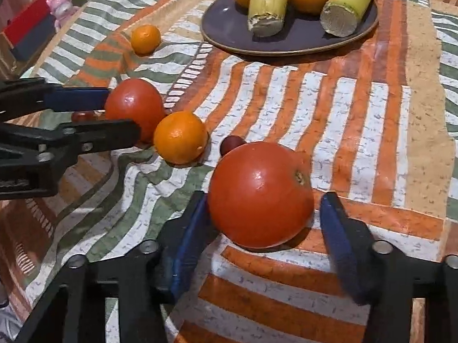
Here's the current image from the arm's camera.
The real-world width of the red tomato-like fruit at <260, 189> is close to 1.8 inches.
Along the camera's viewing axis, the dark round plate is 10.4 inches out.
